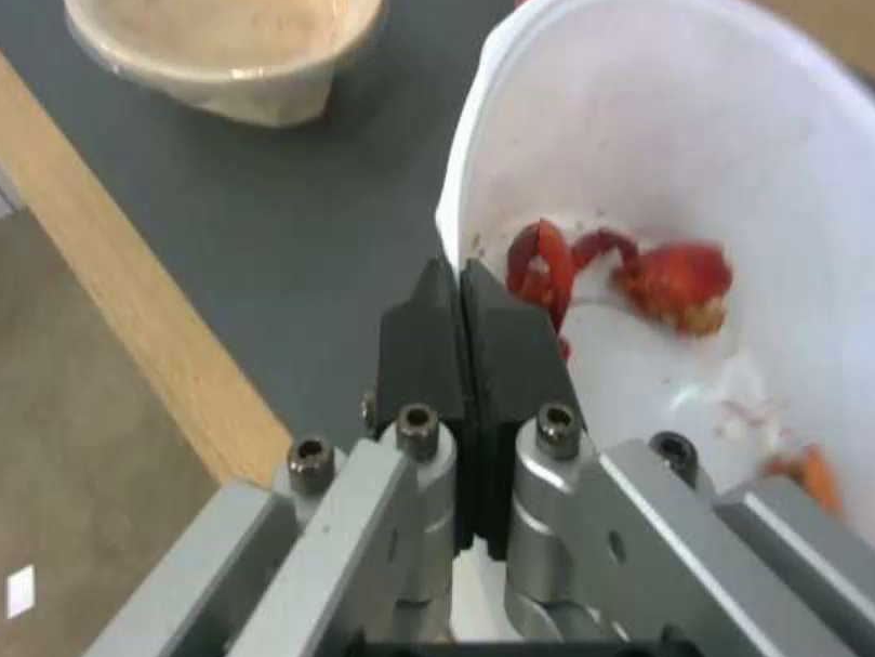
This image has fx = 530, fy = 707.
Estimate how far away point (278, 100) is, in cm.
32.1
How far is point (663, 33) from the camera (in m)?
0.191
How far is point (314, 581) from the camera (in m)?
0.064
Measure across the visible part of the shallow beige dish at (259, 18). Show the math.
Actual size ≈ 19.3 cm
Edges: (66, 18), (382, 18)
Size in the image = 382 − 66 = 316 px
